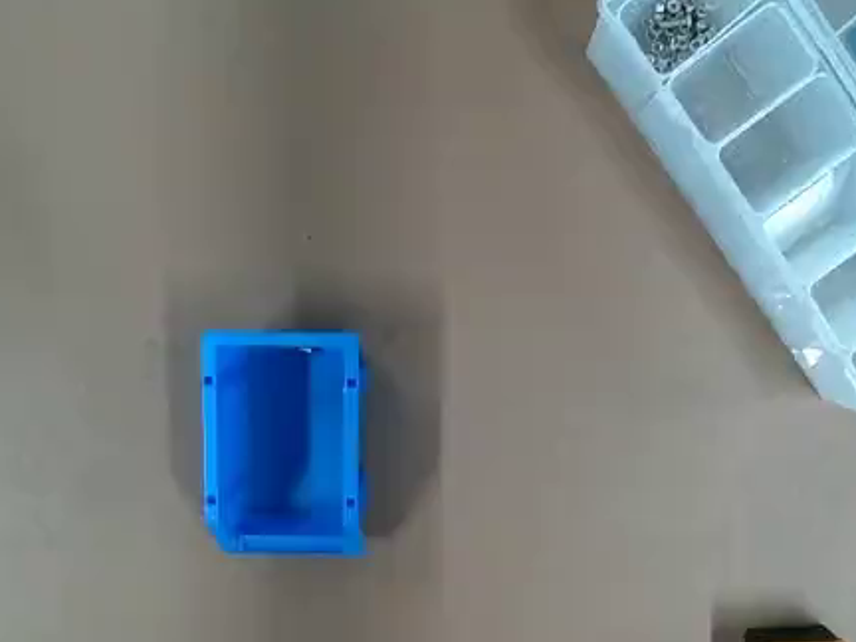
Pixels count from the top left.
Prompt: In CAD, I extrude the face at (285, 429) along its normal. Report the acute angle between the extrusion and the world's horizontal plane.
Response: 86°.

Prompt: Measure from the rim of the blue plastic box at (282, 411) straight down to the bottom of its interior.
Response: 8.1 cm.

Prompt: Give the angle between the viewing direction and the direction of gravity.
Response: 2°.

